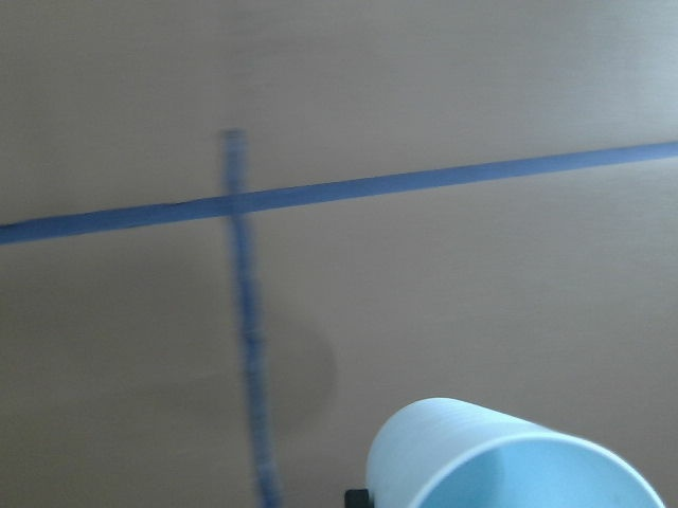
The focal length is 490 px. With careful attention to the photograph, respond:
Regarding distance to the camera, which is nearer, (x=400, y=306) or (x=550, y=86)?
(x=400, y=306)

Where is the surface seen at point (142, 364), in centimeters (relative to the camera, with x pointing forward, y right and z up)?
(23.6, -9.4, -5.2)

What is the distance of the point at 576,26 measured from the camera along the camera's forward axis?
12.11 inches

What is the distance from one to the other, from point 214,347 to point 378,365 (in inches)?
3.41

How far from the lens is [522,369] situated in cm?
28.8

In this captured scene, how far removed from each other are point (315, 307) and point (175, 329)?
0.07 m

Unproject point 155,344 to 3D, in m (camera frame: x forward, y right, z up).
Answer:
(0.238, -0.089, -0.042)

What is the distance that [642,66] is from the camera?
31.6 cm

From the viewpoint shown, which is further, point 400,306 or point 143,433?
point 400,306

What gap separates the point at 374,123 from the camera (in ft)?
0.89

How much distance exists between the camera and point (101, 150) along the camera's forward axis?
0.775 ft

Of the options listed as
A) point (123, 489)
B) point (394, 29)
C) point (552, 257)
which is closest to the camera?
point (123, 489)

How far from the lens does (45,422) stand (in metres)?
0.23

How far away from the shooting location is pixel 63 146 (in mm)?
233

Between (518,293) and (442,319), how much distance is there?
0.169ft

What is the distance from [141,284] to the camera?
23.8 centimetres

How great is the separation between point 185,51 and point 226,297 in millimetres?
126

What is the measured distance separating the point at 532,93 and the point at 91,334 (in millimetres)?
277

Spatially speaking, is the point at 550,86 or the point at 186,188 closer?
the point at 186,188

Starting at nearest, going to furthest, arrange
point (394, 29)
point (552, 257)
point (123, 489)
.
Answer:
1. point (123, 489)
2. point (394, 29)
3. point (552, 257)

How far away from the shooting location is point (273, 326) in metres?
0.25

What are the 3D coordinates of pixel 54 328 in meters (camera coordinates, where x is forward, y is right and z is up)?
(0.228, -0.132, -0.033)

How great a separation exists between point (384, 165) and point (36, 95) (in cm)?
17.4
